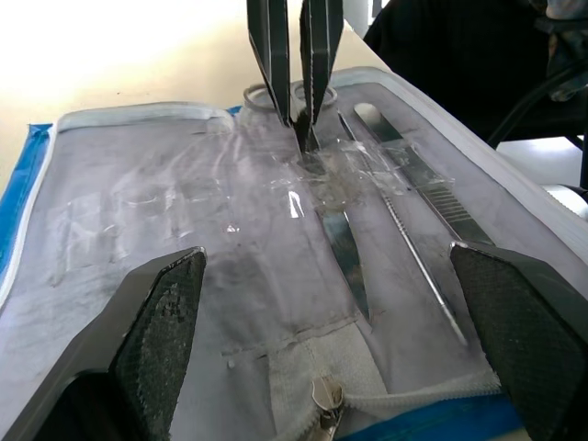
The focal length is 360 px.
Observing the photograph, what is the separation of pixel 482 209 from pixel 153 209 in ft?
0.365

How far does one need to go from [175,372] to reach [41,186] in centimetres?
10.9

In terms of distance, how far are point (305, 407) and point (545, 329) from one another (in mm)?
50

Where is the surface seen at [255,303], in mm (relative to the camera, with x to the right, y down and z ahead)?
(-11, 23, 99)

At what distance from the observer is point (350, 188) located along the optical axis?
127 millimetres

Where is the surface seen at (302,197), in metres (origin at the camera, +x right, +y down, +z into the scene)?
(0.002, -0.008, 0.126)

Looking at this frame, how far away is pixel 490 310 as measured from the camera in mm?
81

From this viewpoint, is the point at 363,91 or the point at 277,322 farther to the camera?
the point at 363,91

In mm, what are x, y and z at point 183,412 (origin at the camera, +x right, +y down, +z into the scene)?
(-25, 43, 81)

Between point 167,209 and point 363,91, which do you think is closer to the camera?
point 167,209

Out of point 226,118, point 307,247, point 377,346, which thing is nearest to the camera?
point 377,346

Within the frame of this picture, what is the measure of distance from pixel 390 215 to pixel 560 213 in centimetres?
5.0

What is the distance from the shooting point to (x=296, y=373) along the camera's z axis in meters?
0.086

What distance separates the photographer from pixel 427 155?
0.463 feet

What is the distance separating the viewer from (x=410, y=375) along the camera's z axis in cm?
8.4

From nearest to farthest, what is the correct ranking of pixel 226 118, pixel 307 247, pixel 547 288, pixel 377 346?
pixel 547 288 < pixel 377 346 < pixel 307 247 < pixel 226 118

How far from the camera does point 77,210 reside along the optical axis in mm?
128

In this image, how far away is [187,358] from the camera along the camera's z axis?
0.087 metres

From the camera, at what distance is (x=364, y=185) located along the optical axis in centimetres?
12.9

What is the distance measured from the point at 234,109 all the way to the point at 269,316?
0.389 feet

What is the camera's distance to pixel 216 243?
0.375ft

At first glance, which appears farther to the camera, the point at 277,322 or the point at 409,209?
the point at 409,209

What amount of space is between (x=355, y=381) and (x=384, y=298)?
25mm
